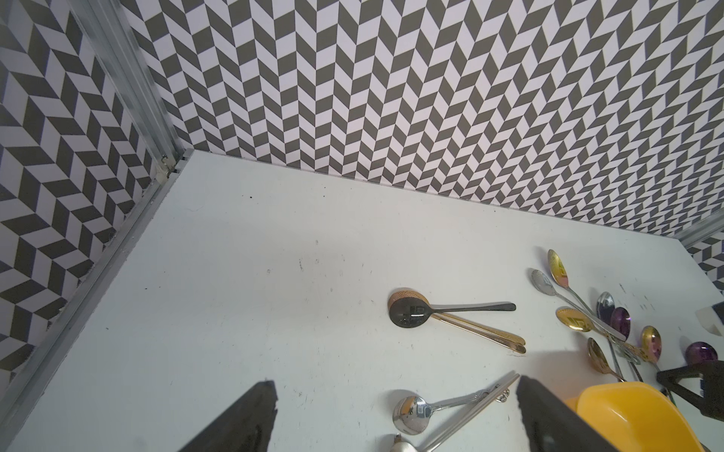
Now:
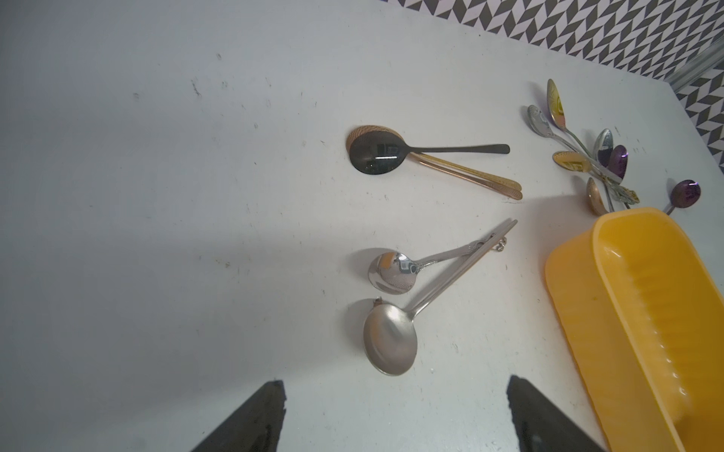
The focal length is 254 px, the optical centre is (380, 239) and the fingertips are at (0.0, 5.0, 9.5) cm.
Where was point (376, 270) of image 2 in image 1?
[399, 417]
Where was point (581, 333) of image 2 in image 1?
out of view
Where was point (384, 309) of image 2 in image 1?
[402, 446]
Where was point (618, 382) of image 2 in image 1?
out of view
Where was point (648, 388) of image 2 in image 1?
out of view
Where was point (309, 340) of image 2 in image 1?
out of view
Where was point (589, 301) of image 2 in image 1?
out of view
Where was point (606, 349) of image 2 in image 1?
out of view
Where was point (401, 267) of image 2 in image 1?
[418, 412]
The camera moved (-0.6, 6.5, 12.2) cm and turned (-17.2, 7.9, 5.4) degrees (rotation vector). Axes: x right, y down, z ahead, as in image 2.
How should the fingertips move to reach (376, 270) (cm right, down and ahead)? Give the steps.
Same point in image 1: (399, 417)
Lens distortion: small, but non-square pixels can throw off triangulation
Estimated depth: about 21.7 cm
Right of the camera: about -0.3 cm
Down from the camera: about 2.5 cm
From the fingertips = (right, down, depth) - fingertips = (-0.3, 2.5, 21.7) - (0.0, 5.0, 9.5) = (-0.3, -2.5, 12.2) cm
Would the fingertips close on that exact spot? no
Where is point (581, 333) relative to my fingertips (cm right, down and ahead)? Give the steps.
Same point in image 1: out of view, so can't triangulate
Estimated depth: about 24.3 cm
Right of the camera: about 19.2 cm
Down from the camera: about 8.3 cm
From the fingertips = (right, down, depth) - fingertips = (19.2, 8.3, 24.3) - (0.0, 5.0, 9.5) = (19.2, 3.3, 14.8) cm
Would the fingertips close on that exact spot? no
